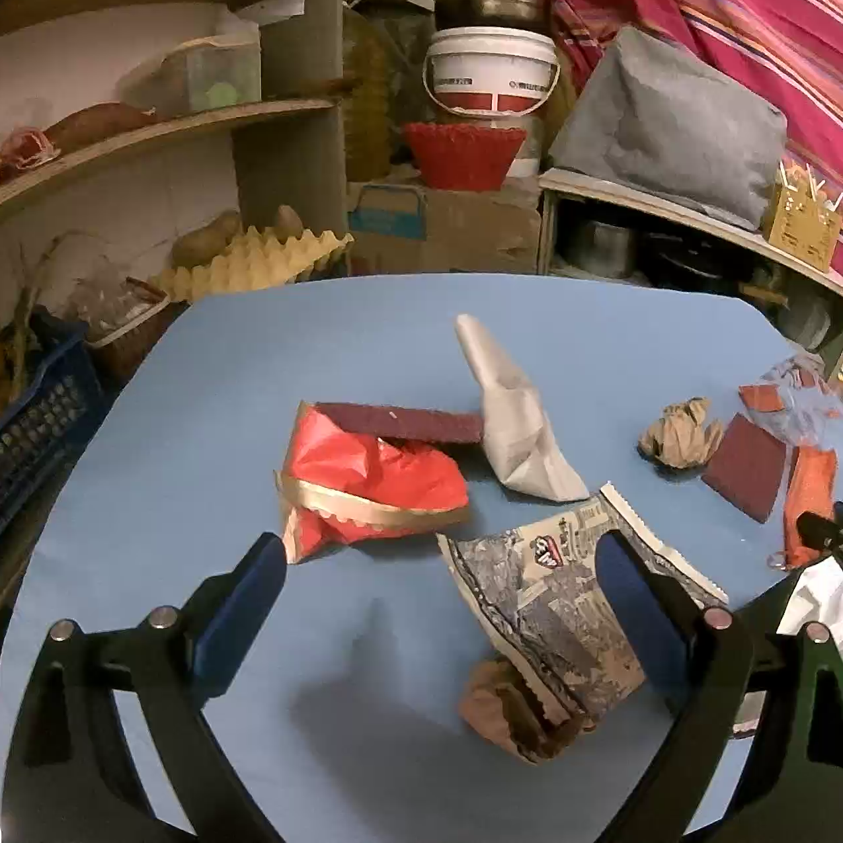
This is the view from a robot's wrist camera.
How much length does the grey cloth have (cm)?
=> roughly 10.7 centimeters
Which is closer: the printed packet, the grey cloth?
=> the printed packet
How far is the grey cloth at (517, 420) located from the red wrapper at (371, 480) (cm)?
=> roughly 7.5 centimeters
